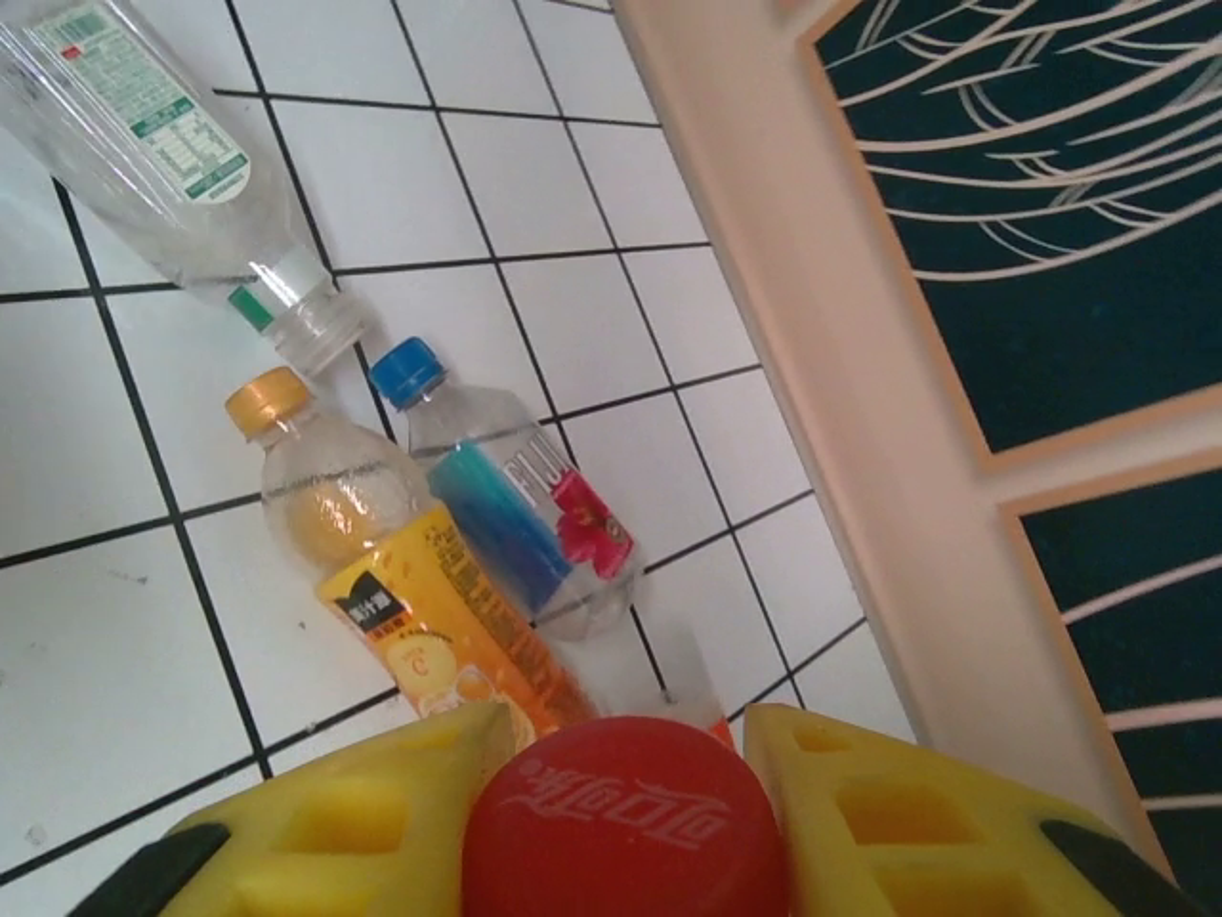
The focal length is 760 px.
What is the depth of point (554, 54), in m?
0.53
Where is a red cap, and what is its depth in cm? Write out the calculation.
Position in the image: (621, 816)
Opposite edges: (472, 816), (772, 816)
Size in the image = 772 - 472 = 300 px
Real size ≈ 2.9 cm
Distance from the camera = focal length * real size / size in the image = 760 * 2.9 / 300 = 7.3 cm
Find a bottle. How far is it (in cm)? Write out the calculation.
Position in the image: (350, 507)
Opposite edges: (336, 612), (453, 526)
Size in the image = sqrt((453 - 336)^2 + (612 - 526)^2) = 145 px
Real size ≈ 5.5 cm
Distance from the camera = focal length * real size / size in the image = 760 * 5.5 / 145 = 28.8 cm
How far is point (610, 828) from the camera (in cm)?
7.1
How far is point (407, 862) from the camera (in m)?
0.06
